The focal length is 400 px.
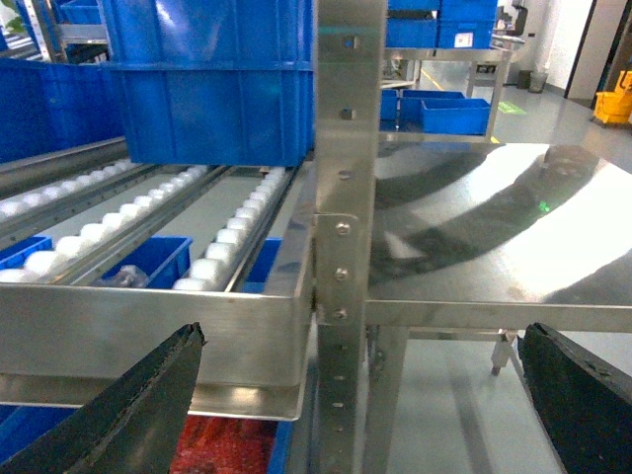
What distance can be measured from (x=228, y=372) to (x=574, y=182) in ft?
2.465

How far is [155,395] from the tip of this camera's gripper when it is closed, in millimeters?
49

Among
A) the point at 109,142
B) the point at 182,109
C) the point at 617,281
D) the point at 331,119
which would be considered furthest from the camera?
the point at 109,142

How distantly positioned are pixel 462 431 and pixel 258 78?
1.098 m

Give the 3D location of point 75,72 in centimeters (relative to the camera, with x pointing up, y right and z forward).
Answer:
(33.7, -48.1, 76.7)

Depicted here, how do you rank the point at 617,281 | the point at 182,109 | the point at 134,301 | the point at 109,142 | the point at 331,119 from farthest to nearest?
the point at 109,142 → the point at 182,109 → the point at 617,281 → the point at 331,119 → the point at 134,301

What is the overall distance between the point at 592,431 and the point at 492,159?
0.875m

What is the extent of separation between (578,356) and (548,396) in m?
0.012

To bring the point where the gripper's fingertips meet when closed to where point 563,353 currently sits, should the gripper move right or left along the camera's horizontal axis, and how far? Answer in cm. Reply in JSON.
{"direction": "right", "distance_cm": 4.3}

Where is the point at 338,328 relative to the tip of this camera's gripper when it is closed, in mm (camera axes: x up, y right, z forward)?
(-62, 6, 307)

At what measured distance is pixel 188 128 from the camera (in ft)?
2.233

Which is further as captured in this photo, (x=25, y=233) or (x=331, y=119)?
(x=25, y=233)

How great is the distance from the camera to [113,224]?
0.433 m

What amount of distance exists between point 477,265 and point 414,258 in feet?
0.255

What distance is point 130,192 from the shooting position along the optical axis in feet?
2.372

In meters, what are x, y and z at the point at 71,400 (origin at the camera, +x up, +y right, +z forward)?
(-0.108, -0.175, 0.276)

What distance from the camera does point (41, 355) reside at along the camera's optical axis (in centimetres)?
25.8

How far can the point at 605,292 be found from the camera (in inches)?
17.64

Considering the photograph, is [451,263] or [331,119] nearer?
[331,119]

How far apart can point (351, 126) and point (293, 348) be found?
0.546ft

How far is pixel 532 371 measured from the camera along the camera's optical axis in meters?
0.095

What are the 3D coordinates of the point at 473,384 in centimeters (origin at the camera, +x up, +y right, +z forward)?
(-46.2, 49.8, 131.4)

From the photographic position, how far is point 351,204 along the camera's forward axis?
0.334 m

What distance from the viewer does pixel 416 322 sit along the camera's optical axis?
0.445 meters

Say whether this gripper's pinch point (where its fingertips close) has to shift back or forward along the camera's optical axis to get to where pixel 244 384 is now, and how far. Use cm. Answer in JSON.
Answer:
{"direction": "forward", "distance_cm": 15.8}

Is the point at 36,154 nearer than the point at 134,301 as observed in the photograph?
No

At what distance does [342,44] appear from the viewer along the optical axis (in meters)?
0.270
